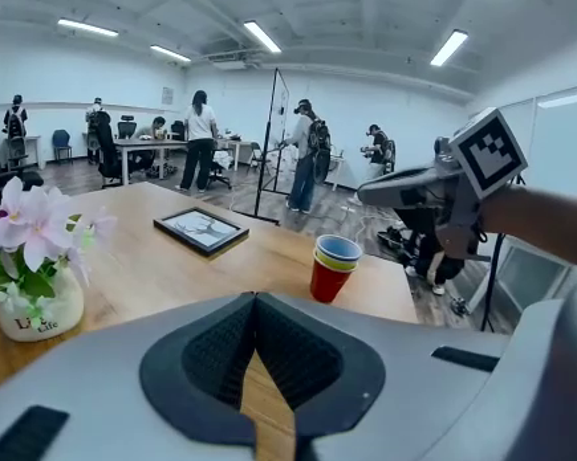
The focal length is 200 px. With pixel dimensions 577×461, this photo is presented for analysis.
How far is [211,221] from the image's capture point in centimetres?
51.7

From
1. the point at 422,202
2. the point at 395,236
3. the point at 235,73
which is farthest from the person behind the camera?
the point at 235,73

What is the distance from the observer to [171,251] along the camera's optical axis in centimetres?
37.9

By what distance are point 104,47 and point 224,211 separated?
6001mm

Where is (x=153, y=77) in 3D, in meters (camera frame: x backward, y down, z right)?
(-3.897, -4.401, -3.807)

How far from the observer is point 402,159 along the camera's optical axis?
4.293m

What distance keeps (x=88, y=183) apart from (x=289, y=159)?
14.166ft

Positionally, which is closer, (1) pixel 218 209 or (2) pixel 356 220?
(1) pixel 218 209

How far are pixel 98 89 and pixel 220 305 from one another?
606.5 centimetres

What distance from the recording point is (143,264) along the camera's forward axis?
12.49 inches

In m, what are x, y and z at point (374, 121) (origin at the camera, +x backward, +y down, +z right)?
(-4.203, -2.474, 2.114)

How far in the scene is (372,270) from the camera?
0.479 meters

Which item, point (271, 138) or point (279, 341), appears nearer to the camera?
point (279, 341)

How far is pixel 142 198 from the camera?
0.577 m

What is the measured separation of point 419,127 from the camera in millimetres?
3973

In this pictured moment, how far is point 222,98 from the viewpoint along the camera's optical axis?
16.133 feet

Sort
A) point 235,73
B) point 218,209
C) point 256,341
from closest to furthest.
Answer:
1. point 256,341
2. point 218,209
3. point 235,73

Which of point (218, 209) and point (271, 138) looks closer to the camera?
point (218, 209)

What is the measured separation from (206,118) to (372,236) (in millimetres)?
2976

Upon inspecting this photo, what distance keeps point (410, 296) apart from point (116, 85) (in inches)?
252.20

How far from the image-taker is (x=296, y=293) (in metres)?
0.363

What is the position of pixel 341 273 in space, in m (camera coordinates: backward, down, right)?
(-0.324, 0.069, 0.085)

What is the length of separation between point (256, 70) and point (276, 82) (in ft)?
12.779
